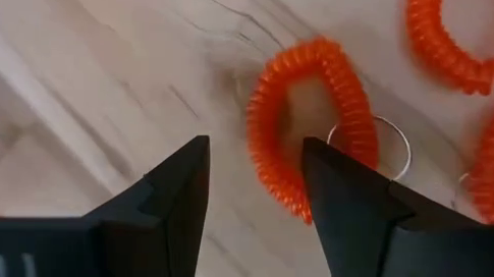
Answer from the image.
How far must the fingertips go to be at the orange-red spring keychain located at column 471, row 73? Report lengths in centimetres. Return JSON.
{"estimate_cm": 6.8}
